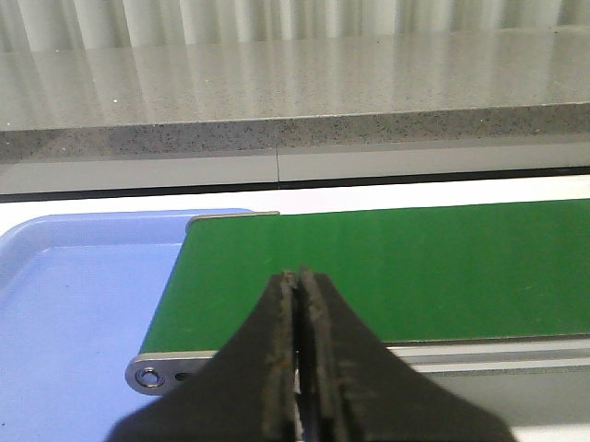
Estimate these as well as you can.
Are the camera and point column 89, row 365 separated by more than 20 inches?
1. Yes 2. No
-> 2
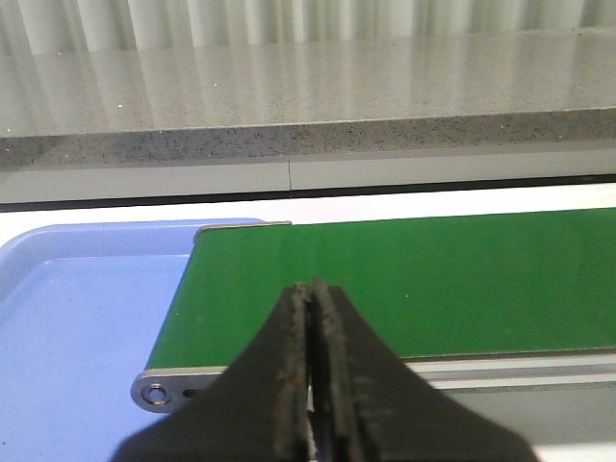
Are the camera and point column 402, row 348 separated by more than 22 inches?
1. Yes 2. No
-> 2
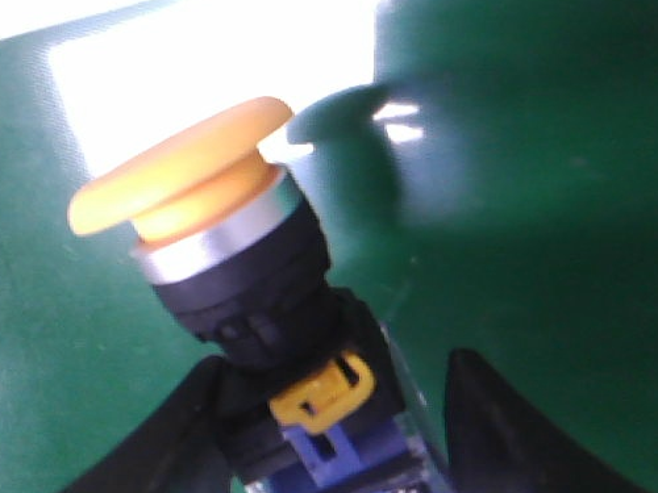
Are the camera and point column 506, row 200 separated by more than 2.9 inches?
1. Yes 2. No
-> 1
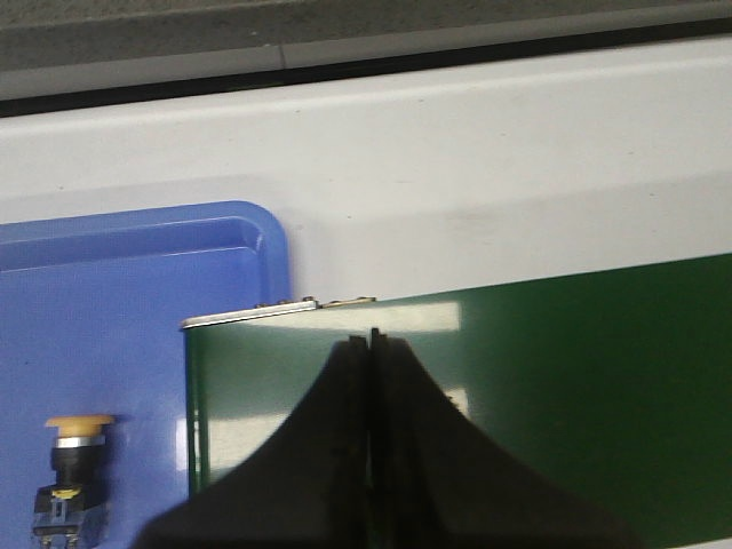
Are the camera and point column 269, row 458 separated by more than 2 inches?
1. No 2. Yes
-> 2
